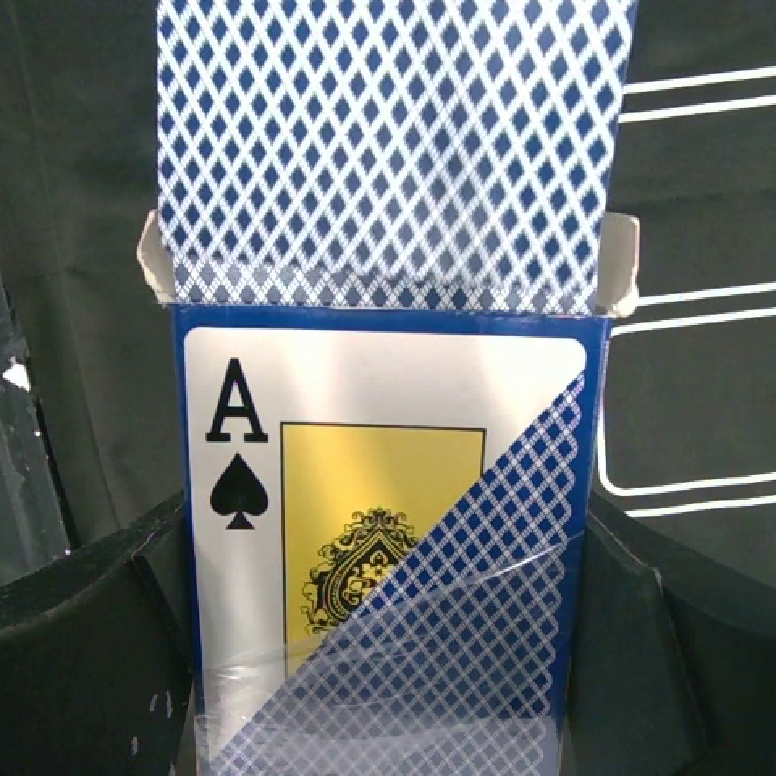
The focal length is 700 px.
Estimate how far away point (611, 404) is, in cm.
28.4
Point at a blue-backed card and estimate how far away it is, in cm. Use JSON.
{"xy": [398, 144], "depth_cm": 9.6}
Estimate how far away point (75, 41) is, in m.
0.25
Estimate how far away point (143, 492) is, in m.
0.29
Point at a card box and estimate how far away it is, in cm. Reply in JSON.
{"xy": [356, 485], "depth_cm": 10.9}
